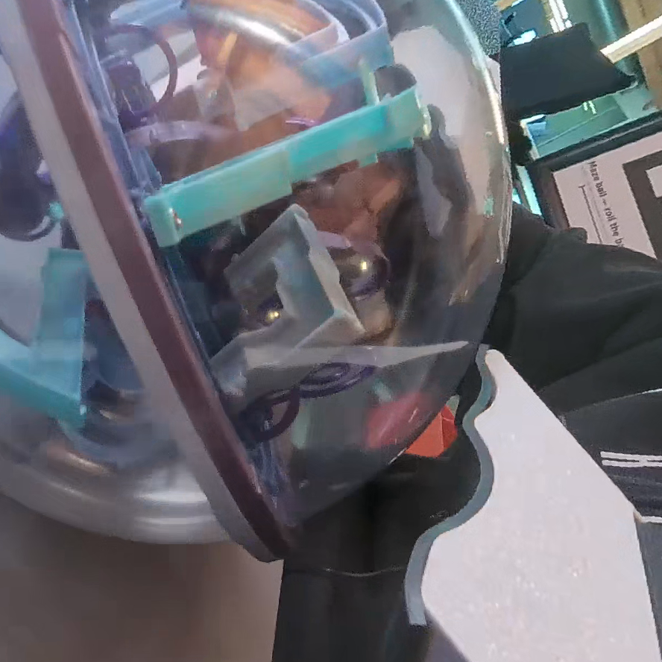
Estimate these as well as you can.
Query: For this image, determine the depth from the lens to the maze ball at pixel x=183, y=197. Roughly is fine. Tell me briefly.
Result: Somewhere near 8 cm.
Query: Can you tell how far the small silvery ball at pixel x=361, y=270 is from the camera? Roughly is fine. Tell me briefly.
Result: Close to 11 cm.
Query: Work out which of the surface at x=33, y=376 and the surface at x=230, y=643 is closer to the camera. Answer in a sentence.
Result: It looks like the surface at x=33, y=376 is nearer.
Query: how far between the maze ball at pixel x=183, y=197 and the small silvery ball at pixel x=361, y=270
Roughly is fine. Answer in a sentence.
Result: My estimate is 4 cm.
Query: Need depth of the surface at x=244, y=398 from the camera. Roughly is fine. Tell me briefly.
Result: 9 cm or so.
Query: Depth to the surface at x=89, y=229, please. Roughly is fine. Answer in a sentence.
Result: I'd estimate 8 cm.
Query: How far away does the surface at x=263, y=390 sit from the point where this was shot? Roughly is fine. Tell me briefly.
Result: Maybe 10 cm.
